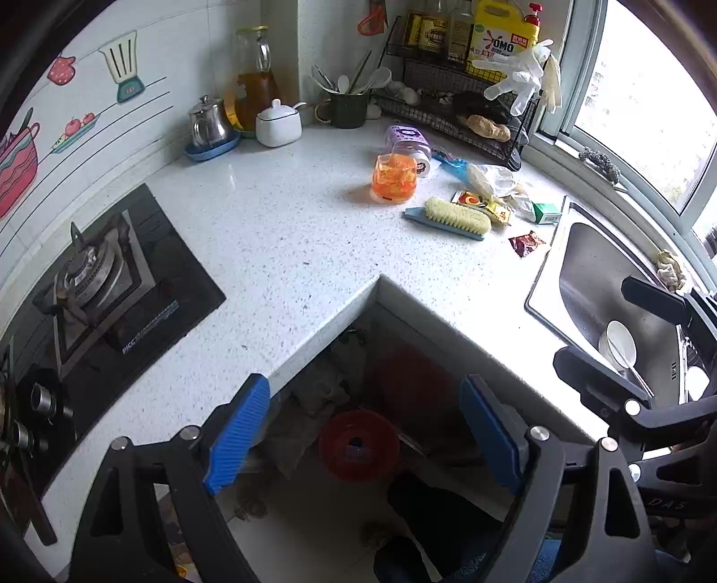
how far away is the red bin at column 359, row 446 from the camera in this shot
80.2 centimeters
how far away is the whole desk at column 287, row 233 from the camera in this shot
32.5 centimeters
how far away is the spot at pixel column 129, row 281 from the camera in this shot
26.2 centimeters
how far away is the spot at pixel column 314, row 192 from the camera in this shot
37.8 centimeters
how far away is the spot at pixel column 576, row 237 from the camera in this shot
38.7 centimeters
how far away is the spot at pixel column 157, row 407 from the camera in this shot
19.7 centimeters
